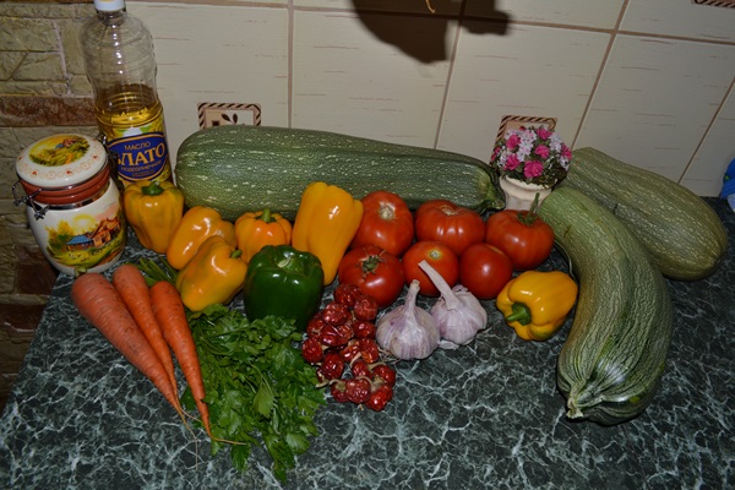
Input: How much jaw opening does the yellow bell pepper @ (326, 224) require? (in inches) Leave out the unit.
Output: 2.7
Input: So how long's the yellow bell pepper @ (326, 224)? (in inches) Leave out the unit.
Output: 4.2
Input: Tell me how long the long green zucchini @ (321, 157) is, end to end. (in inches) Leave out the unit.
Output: 13.8
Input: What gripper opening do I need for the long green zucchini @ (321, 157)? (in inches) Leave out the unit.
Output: 3.9
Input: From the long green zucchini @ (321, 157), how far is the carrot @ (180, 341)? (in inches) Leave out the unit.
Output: 10.1
